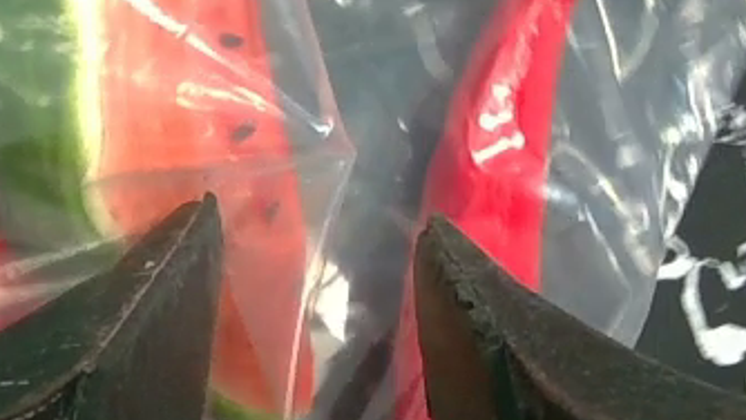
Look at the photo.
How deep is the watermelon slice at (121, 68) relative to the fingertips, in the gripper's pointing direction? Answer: 0.7 in
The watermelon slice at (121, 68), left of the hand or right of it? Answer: left
